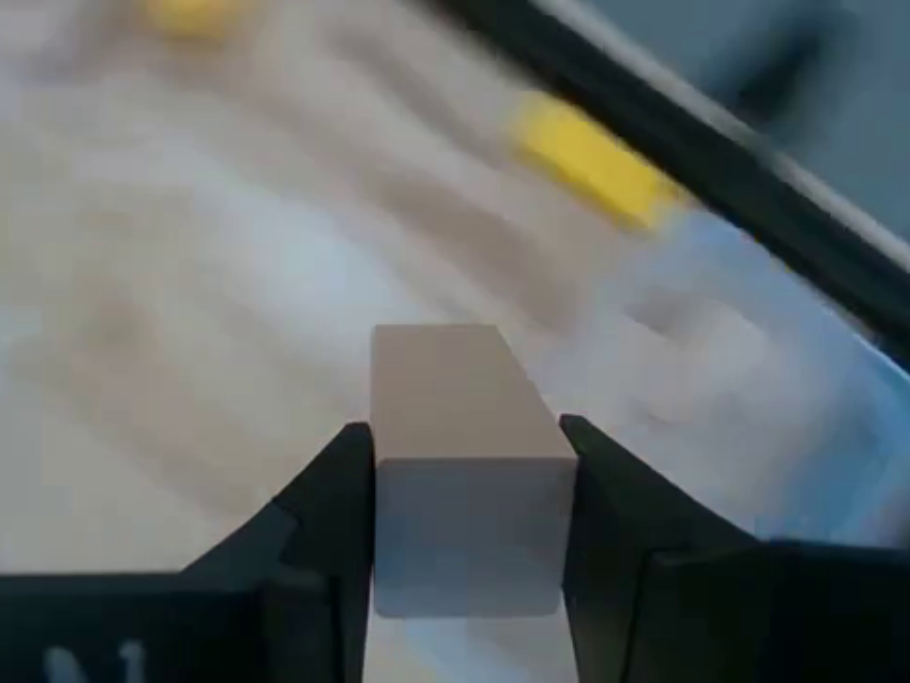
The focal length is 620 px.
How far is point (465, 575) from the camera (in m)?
0.090
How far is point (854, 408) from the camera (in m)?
0.284
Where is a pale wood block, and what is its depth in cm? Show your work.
Position in the image: (461, 422)
Endpoints: (376, 471), (575, 471)
Apparent span = 575 − 376 = 199 px
Physical span ≈ 2.8 cm
Distance from the camera = focal length × physical span / apparent span = 620 × 2.8 / 199 = 8.7 cm
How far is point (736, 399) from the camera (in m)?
0.284
